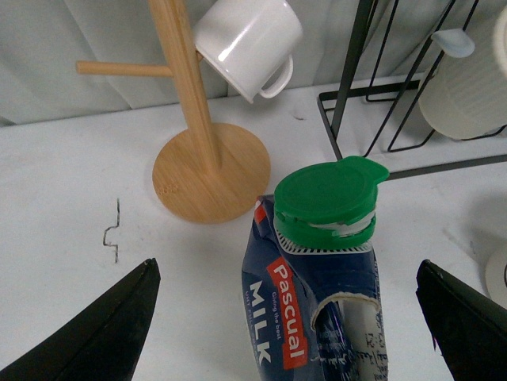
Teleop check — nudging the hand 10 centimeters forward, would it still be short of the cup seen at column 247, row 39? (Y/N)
Y
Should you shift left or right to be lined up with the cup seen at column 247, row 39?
left
